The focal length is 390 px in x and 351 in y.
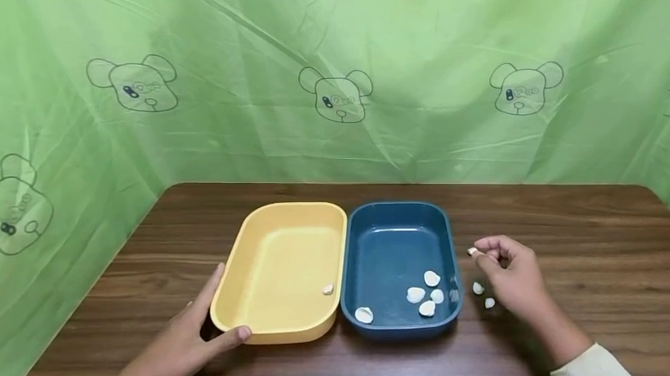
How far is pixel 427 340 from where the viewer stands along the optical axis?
1.781ft

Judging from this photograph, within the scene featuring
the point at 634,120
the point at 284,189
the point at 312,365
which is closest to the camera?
the point at 312,365

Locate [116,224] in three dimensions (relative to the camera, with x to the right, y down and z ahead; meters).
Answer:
(-0.347, 0.062, 0.723)

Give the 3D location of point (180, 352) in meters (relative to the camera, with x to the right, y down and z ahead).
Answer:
(-0.167, 0.204, 0.496)

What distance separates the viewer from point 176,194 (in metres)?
0.842

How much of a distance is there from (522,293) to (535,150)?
1.177ft

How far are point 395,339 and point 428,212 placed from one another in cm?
22.2

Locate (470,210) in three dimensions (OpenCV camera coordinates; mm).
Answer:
(262, 50, 723)

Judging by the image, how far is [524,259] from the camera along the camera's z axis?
46.9cm

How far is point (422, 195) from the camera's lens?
2.567 feet

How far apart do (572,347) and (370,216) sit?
0.356m

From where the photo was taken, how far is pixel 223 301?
22.40 inches

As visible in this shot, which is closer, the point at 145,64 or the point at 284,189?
the point at 145,64

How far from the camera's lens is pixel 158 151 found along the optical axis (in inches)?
30.64

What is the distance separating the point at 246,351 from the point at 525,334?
382mm

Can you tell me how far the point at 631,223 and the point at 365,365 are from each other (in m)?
0.543

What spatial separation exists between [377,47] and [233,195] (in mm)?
450

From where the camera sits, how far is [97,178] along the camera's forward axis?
68.0 cm

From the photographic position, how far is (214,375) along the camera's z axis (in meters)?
0.550

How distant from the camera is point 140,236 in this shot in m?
0.758

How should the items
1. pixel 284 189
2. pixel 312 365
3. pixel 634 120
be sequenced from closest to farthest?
1. pixel 312 365
2. pixel 634 120
3. pixel 284 189

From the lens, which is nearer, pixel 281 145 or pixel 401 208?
pixel 401 208
